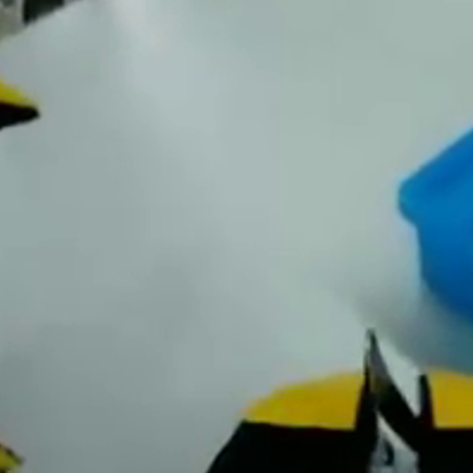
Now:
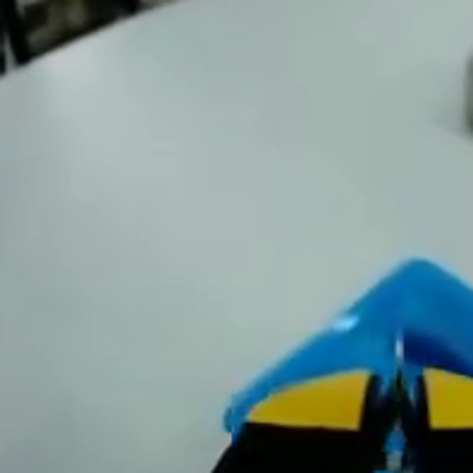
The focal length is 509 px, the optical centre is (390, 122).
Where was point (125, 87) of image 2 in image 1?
out of view
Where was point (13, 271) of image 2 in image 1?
[109, 143]
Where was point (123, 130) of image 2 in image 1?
[222, 20]
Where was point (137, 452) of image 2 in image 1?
[259, 296]
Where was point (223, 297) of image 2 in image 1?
[350, 142]
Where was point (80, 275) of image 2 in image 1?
[187, 138]
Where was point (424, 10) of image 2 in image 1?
out of view
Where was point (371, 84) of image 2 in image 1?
out of view
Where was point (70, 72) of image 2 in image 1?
out of view
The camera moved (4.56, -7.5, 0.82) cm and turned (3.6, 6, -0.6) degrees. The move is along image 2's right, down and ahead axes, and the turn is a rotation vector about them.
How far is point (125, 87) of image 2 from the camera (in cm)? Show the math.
Same point in image 1: out of view, so can't triangulate
Depth ≈ 48.6 cm
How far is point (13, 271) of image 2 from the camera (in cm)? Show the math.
Same point in image 1: (109, 143)
Lens distortion: too large to triangulate
Depth ≈ 27.7 cm
